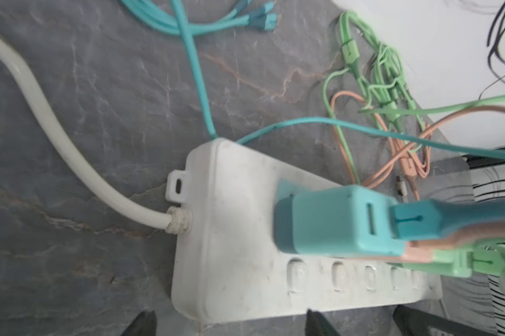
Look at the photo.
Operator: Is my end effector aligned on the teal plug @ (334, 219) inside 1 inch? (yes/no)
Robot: No
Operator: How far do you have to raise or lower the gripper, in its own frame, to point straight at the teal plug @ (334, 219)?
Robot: 23 millimeters up
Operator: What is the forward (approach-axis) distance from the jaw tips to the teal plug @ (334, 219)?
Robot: 26 millimeters
